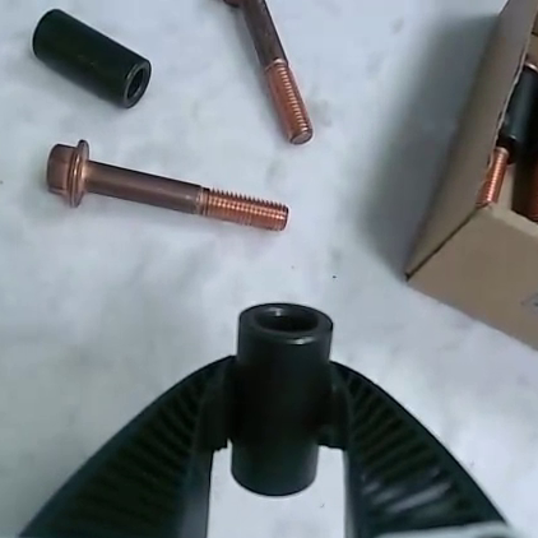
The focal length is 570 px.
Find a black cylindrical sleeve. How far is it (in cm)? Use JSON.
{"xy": [283, 431], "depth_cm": 12.1}
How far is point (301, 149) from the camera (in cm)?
20.3
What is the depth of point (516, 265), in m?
0.160
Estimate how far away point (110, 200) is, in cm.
18.0
